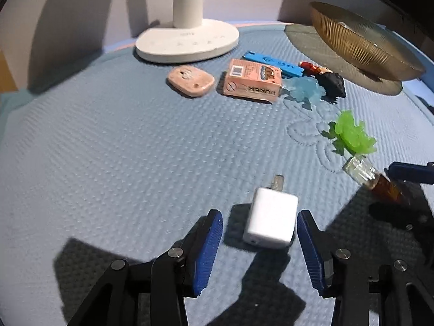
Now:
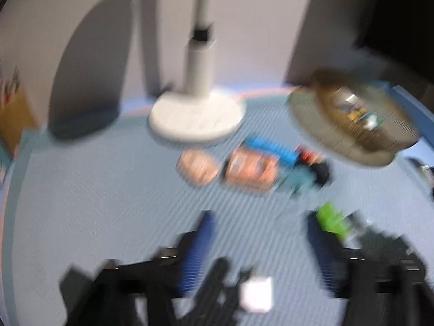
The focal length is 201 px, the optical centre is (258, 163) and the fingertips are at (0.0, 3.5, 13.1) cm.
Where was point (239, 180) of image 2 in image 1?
[241, 84]
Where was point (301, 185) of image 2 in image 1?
[312, 97]
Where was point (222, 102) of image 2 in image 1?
[215, 24]
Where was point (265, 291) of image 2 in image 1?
[289, 207]
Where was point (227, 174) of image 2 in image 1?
[226, 80]
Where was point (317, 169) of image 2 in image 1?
[327, 81]
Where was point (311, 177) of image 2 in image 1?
[320, 90]
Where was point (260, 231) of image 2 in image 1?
[272, 139]
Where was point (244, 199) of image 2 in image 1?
[248, 106]
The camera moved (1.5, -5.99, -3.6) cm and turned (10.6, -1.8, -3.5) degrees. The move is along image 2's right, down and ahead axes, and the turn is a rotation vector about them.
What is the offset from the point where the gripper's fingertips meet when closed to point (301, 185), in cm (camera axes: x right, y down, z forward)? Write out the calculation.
Match in image 1: (312, 97)
Lens distortion: too large to triangulate
Estimated depth ≈ 24.3 cm
Right of the camera = (x - centre x) × depth / focal length = (301 - 258) × 24.3 / 201 = 5.2 cm
Down from the camera = (y - centre y) × depth / focal length = (185 - 163) × 24.3 / 201 = 2.7 cm
From the fingertips = (right, down, depth) - fingertips = (5.2, 2.7, 24.3) - (0.0, 3.5, 13.1) = (5.2, -0.8, 11.2) cm
Between the fingers? no
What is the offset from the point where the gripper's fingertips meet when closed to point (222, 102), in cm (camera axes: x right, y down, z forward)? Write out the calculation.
Match in image 1: (215, 24)
Lens distortion: too large to triangulate
Estimated depth ≈ 32.6 cm
Right of the camera ≈ -6.1 cm
Down from the camera ≈ -10.4 cm
From the fingertips = (right, down, depth) - fingertips = (-6.1, -10.4, 32.6) - (0.0, 3.5, 13.1) = (-6.1, -13.9, 19.5) cm
Between the fingers? no
